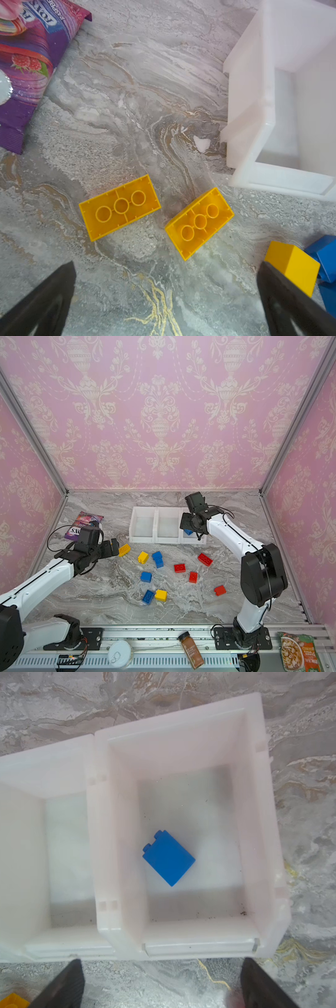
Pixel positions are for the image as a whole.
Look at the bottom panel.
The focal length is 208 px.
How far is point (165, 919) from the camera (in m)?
0.218
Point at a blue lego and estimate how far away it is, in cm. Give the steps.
Location: (168, 857)
Edge pixels: (153, 843), (184, 874)
Apparent size = √((184 − 153)² + (874 − 843)²) = 44 px
True size ≈ 3.9 cm
Depth = focal length × true size / apparent size = 208 × 3.9 / 44 = 18.4 cm
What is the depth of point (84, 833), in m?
0.242
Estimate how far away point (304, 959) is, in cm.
19.5
